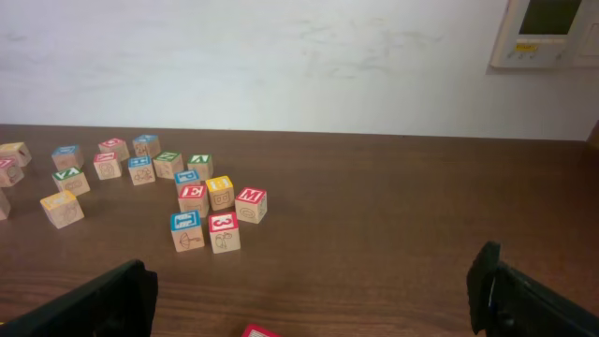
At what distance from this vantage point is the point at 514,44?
533 millimetres

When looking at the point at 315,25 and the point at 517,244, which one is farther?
the point at 315,25

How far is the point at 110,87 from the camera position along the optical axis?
23.69 inches

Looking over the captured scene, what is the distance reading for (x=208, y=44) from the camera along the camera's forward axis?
0.557 meters

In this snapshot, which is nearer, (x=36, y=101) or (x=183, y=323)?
(x=183, y=323)

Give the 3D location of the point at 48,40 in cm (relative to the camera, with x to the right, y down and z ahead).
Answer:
(-46.3, -23.6, 56.1)

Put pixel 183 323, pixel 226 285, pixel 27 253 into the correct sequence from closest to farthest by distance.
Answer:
1. pixel 183 323
2. pixel 226 285
3. pixel 27 253

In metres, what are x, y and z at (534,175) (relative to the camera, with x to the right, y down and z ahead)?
(0.394, 0.014, 0.498)

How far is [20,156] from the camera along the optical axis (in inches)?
19.08

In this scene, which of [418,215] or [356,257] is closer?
[356,257]

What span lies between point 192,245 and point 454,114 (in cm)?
55.0

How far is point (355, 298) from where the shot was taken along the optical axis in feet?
0.943

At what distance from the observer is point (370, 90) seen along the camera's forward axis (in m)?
0.592

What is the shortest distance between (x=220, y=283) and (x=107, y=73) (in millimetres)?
509

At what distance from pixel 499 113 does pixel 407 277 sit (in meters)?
0.475

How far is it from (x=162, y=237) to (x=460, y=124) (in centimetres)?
58.8

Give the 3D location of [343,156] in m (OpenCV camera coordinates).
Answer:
(0.082, -0.019, 0.542)

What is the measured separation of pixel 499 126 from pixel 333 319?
568mm

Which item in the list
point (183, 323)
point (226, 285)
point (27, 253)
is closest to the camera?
point (183, 323)

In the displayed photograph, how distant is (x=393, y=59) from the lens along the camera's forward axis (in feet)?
1.844

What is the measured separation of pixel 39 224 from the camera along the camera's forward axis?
1.219 ft

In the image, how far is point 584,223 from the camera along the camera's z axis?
0.393 metres

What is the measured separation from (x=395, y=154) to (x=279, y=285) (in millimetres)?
351
